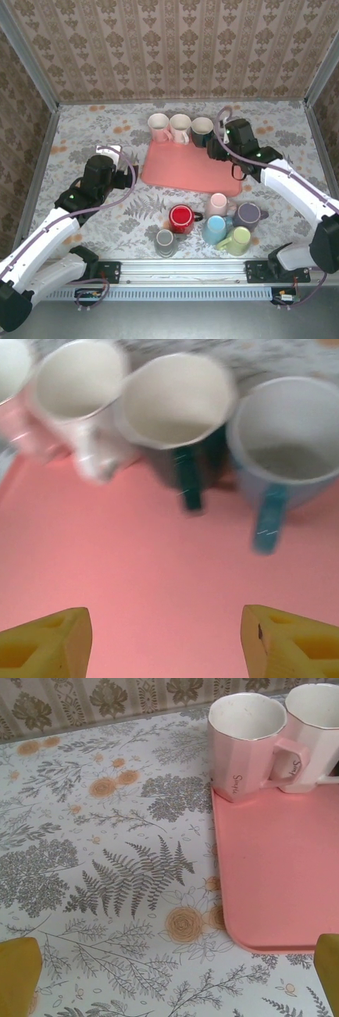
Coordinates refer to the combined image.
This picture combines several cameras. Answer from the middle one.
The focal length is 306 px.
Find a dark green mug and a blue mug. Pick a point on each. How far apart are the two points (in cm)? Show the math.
Dark green mug: at (176, 411), depth ~ 24.9 cm
Blue mug: at (297, 442), depth ~ 25.2 cm
Offset in the image plane ~ 10.4 cm
Depth offset = 25.2 - 24.9 = 0.3 cm
Distance = sqrt(offset in the image plane**2 + depth offset**2) = sqrt(10.4**2 + 0.3**2) = 10.4 cm
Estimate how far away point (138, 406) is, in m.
0.23
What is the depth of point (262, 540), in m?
0.20
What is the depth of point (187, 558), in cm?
28.4
